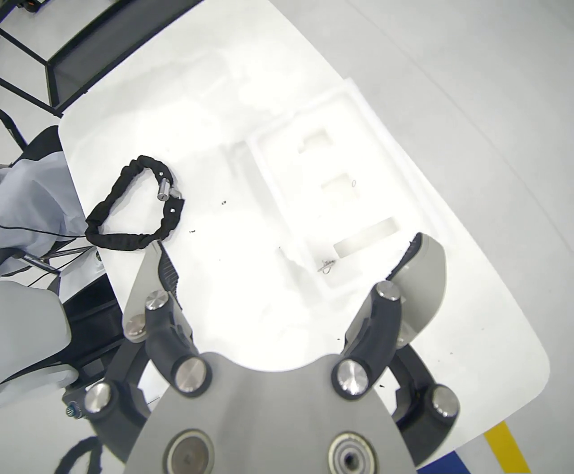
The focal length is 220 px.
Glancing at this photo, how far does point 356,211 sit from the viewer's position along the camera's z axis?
0.335 m

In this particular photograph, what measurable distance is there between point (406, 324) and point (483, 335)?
36.3cm

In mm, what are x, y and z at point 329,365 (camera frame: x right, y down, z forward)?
(14, 41, 61)

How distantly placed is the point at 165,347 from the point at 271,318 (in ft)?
1.034

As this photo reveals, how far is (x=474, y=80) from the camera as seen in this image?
0.932 meters

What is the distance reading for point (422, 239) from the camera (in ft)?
0.305

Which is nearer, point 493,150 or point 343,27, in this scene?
point 493,150

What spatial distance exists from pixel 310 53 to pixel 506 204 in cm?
104.3

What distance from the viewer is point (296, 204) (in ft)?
1.144

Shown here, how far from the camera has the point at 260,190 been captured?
39.4 centimetres

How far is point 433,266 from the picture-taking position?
3.40 inches

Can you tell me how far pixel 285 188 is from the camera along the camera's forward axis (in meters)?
0.353

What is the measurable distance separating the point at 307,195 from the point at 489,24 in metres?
1.587

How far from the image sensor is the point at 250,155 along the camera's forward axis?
15.95 inches

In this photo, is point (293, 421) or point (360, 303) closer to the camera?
point (293, 421)

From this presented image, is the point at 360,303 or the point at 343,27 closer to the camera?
the point at 360,303

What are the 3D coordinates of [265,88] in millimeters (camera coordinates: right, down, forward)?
(-31, -277, 414)

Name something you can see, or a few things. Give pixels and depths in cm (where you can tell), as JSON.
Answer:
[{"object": "black fabric-covered chain lock", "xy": [129, 212]}, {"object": "white foam tray", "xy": [288, 178], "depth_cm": 35.5}, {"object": "small metal key", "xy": [326, 266], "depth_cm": 33.0}]
